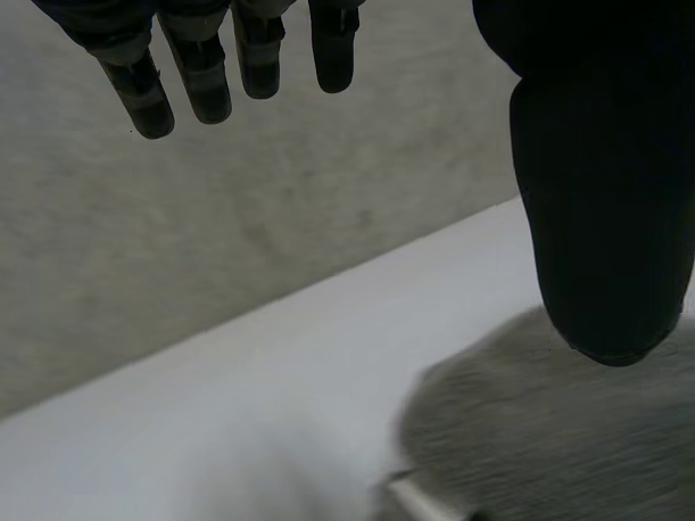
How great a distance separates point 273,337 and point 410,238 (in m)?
0.337

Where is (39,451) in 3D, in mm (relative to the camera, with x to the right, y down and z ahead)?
(-308, 191, 445)

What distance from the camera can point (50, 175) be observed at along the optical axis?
545 mm

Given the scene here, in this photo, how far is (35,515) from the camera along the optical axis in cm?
34.6

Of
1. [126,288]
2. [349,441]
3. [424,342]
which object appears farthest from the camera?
[126,288]

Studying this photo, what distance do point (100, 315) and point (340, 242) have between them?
360 millimetres

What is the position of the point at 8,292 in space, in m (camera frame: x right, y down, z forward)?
(-0.410, 0.039, 0.539)

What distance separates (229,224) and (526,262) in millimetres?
411

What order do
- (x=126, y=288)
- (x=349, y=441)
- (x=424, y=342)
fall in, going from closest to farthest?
1. (x=349, y=441)
2. (x=424, y=342)
3. (x=126, y=288)

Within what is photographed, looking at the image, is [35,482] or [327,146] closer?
[35,482]

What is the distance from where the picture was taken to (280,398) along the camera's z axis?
41.5 centimetres

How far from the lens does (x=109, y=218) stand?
579 millimetres

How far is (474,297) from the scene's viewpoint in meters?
0.510

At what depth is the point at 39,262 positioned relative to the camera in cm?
55.0

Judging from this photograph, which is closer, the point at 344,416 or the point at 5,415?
the point at 344,416

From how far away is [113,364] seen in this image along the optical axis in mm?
598

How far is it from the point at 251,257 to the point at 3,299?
30.7 centimetres

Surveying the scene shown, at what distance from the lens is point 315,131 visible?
69.1 cm

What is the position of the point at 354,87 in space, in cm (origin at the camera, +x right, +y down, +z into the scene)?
(1.1, -27.6, 71.0)

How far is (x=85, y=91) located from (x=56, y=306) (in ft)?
0.891

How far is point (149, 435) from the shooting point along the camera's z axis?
16.39 inches

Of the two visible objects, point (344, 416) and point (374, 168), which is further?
point (374, 168)

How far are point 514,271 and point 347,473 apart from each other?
0.344 metres
